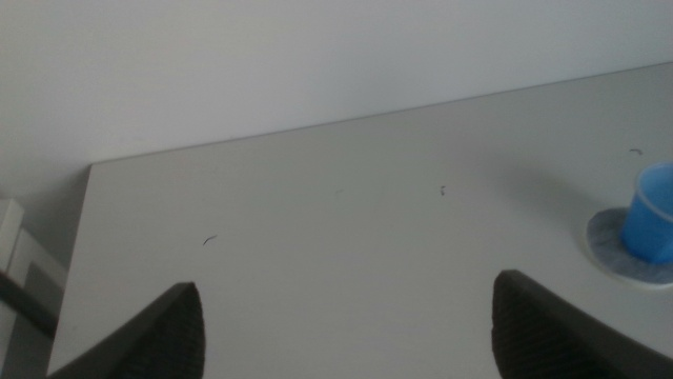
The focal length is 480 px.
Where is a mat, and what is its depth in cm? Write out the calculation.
Pixel: (608, 239)
Opposite edges: (595, 216), (654, 287)
Apparent size = sqrt((654 - 595)**2 + (287 - 216)**2) = 92 px
Actual size ~ 8.5 cm
Distance from the camera = focal length * actual size / apparent size = 480 * 8.5 / 92 = 44.3 cm
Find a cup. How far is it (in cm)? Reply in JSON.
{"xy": [655, 223], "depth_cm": 40.6}
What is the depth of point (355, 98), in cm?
59.6
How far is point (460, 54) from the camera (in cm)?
57.3
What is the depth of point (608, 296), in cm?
43.6
